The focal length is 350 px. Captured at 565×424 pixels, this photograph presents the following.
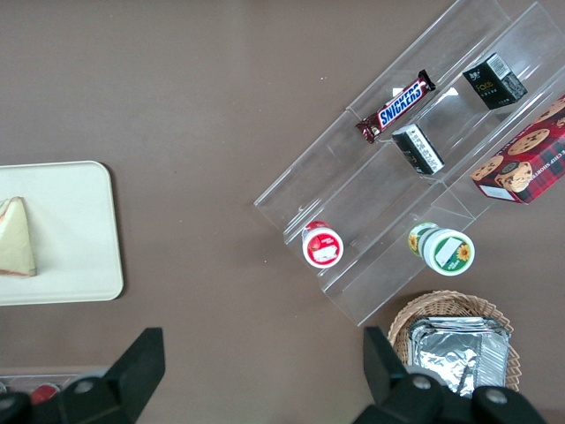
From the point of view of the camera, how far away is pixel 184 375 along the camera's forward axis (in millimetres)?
669

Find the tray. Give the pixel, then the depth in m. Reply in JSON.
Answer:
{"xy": [70, 230], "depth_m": 0.631}

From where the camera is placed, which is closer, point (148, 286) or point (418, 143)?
point (418, 143)

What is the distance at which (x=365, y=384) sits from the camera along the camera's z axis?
67.5cm

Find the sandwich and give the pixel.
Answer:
(16, 237)

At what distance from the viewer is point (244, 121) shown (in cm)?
60.2

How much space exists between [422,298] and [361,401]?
24.4cm

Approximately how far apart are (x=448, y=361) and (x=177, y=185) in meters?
0.56

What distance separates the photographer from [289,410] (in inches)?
26.73

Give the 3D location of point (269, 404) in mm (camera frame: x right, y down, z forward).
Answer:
(-35, 375, 677)

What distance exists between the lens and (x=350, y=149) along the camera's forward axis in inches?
23.86

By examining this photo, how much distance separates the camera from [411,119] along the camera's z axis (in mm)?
529

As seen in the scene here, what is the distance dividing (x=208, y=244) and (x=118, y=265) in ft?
0.55

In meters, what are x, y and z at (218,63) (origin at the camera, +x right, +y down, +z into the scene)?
(-0.116, -0.245, 0.589)

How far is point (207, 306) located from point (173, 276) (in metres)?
0.08

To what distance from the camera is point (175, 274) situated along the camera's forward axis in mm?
643

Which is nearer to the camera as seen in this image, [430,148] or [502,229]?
[430,148]

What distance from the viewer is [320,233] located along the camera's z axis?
424mm

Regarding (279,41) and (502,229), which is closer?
(279,41)
